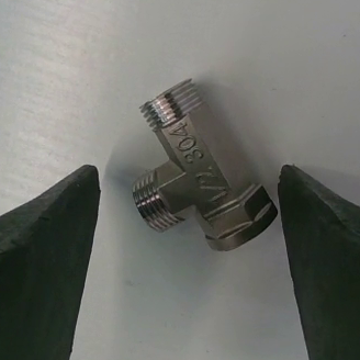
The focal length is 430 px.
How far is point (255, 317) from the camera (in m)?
0.163
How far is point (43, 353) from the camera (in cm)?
9.3
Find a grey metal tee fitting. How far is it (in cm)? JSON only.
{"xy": [201, 181], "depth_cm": 13.7}
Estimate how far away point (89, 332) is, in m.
0.171
